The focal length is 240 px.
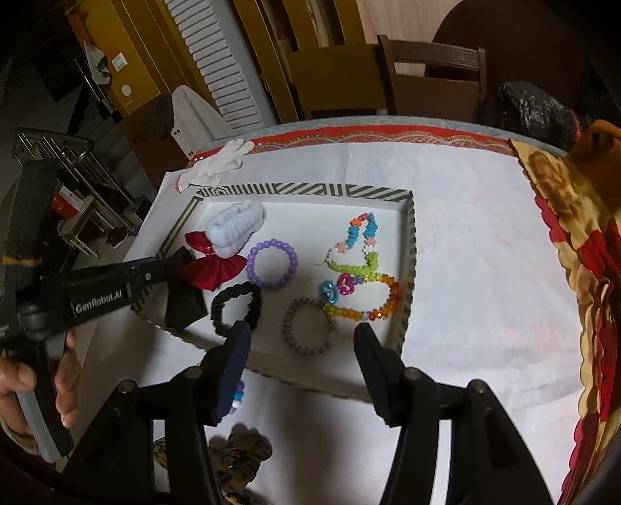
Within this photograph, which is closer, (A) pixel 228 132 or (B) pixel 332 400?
(B) pixel 332 400

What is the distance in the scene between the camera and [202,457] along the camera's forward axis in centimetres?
4.2

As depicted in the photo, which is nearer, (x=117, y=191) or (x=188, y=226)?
(x=188, y=226)

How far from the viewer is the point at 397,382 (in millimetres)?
73

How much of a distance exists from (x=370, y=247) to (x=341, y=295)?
0.065m

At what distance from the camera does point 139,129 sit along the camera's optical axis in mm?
780

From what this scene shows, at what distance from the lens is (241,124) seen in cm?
95.8

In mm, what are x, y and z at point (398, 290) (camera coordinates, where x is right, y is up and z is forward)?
(98, -24, 221)

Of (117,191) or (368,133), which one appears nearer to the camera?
(368,133)

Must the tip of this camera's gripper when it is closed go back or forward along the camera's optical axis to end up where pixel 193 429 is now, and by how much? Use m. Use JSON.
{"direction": "back", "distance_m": 0.079}

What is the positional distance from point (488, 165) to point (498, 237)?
0.162 meters

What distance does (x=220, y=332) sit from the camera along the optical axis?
244 mm

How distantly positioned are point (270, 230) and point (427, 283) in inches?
8.09

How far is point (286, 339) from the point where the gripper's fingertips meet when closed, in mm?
107

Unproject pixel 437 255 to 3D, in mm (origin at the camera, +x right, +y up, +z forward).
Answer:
(155, 12, 235)

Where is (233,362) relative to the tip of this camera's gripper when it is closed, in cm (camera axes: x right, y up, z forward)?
(-2.8, -0.3, -4.0)

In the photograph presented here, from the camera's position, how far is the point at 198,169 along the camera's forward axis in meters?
0.458

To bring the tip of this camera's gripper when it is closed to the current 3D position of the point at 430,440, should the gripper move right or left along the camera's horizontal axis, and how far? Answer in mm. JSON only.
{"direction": "right", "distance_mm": 35}

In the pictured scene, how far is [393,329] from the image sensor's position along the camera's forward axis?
20.4 centimetres

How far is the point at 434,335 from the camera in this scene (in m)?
0.194

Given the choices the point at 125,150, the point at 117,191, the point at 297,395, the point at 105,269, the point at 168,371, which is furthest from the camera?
the point at 125,150

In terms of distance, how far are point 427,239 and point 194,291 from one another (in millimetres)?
281

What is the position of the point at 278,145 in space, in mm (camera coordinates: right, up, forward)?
(-44, 247, 441)

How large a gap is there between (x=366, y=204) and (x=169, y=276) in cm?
23.8

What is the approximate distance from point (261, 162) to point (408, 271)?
33.5cm

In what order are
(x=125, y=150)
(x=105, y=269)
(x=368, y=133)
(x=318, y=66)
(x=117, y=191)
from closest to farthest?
(x=105, y=269) < (x=368, y=133) < (x=318, y=66) < (x=117, y=191) < (x=125, y=150)

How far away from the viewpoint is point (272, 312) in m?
0.249
